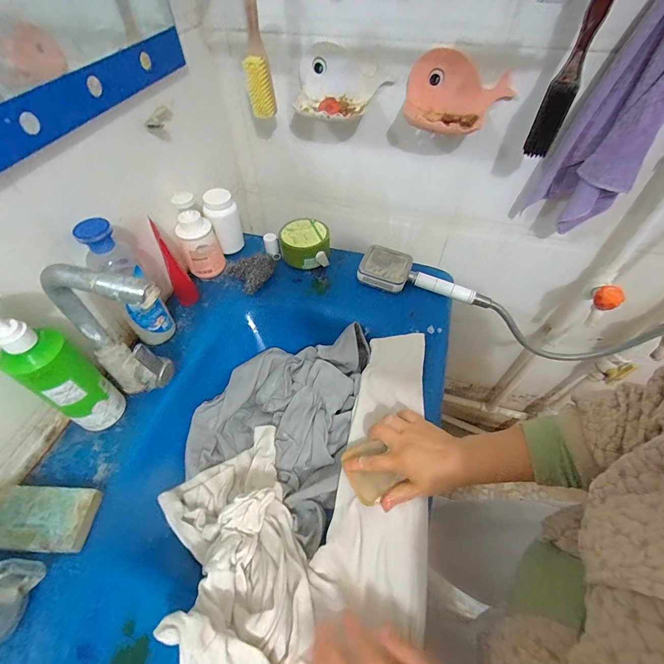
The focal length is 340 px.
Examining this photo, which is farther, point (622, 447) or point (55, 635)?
point (55, 635)

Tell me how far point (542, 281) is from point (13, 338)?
3.007 ft

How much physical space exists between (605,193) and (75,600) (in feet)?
2.93

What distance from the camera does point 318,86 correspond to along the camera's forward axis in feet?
1.94

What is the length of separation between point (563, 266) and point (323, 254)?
51.3 centimetres

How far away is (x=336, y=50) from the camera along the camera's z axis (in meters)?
0.55

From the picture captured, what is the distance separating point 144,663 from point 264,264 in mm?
577

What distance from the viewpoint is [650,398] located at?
31.0cm

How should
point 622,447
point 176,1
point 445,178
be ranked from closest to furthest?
point 622,447
point 176,1
point 445,178

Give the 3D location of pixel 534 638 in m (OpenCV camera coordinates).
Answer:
(0.186, 0.282, 0.316)

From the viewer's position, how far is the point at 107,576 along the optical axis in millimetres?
399

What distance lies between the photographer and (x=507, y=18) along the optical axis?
43.6 cm

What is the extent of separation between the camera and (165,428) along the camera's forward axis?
1.789 ft

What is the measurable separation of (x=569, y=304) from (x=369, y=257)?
499mm

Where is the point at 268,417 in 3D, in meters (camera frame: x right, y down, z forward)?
(-0.109, 0.147, 0.591)

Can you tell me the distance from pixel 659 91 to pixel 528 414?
0.92m

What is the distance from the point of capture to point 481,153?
0.59 meters

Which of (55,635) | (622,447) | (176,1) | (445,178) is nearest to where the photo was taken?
(622,447)

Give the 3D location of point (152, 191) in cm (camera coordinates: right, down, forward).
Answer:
(-29.4, -23.0, 56.3)

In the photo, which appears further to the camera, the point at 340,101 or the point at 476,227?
the point at 476,227

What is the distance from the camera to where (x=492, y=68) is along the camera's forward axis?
0.51 m

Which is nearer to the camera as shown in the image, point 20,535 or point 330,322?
point 20,535

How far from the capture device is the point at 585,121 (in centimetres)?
50.9
